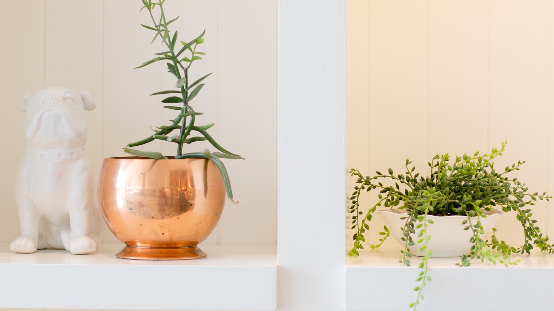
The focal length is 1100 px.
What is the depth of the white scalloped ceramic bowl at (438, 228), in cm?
163.7
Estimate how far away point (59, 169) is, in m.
1.718
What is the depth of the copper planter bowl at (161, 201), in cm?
166.0
